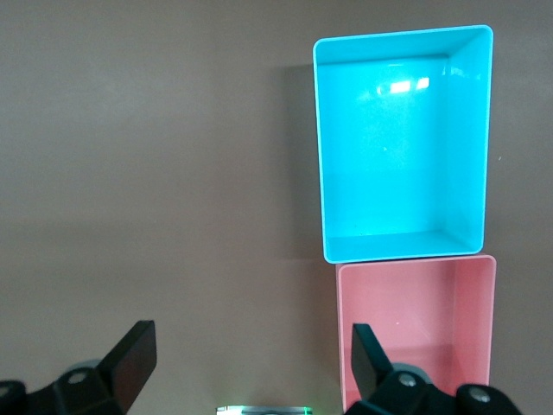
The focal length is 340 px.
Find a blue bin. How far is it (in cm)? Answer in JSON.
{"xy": [402, 97], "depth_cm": 55.3}
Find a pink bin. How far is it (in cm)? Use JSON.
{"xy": [427, 309], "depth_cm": 62.0}
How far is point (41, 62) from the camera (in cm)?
55.6
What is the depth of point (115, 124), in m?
0.57
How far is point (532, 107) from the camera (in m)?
0.55
